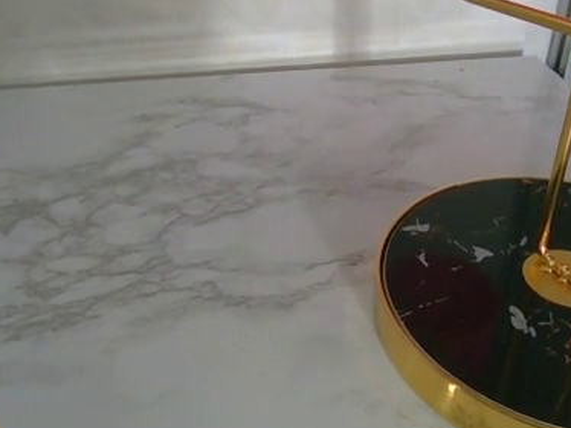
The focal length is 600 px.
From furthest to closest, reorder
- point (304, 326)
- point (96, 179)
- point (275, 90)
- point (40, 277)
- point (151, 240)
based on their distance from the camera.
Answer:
point (275, 90) → point (96, 179) → point (151, 240) → point (40, 277) → point (304, 326)

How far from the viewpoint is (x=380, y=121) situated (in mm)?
404

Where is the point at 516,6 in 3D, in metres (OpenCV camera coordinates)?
(0.085, -0.076, 0.220)

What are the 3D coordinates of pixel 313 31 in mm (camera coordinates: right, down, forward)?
(23, -146, 480)

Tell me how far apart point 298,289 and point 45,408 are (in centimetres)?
11.4

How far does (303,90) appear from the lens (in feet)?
1.470

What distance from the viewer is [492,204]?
0.289 meters

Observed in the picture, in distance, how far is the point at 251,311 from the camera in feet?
0.865

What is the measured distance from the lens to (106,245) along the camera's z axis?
304mm

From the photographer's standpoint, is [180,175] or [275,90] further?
[275,90]

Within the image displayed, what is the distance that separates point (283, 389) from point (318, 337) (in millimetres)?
30

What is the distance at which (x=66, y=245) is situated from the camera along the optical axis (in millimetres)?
305

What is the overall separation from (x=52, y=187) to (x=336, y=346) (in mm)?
200

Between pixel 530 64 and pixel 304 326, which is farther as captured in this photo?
pixel 530 64

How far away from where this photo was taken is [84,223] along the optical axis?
320 mm

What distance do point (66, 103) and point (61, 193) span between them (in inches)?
4.86

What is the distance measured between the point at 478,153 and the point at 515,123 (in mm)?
53

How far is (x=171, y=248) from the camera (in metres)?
0.302

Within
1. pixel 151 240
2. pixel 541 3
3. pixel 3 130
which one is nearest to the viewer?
pixel 151 240

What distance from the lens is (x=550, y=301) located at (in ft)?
0.769

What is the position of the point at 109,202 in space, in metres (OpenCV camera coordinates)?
(-0.098, -0.006, 0.336)

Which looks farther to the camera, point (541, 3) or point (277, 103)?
point (541, 3)

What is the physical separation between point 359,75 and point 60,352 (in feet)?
1.023
